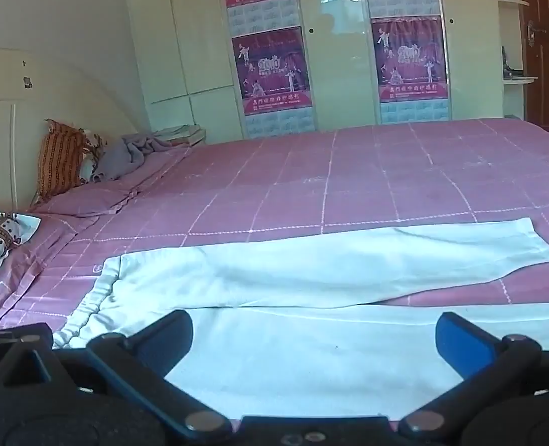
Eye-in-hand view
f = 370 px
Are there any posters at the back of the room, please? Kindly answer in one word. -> Yes
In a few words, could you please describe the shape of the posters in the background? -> Upright rectangles
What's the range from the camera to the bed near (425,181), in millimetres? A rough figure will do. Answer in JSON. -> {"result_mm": 858}
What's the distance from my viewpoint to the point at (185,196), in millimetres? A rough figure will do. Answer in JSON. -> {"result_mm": 1080}
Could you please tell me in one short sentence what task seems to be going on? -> The gripper seems to be folding or spreading out a pale blue cloth.
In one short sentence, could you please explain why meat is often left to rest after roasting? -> Resting lets the juices settle, so the meat stays moist when it is sliced.
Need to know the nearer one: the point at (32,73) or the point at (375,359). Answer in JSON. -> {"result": "point at (375,359)"}
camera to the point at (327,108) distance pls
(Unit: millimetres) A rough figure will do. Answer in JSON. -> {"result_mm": 1979}
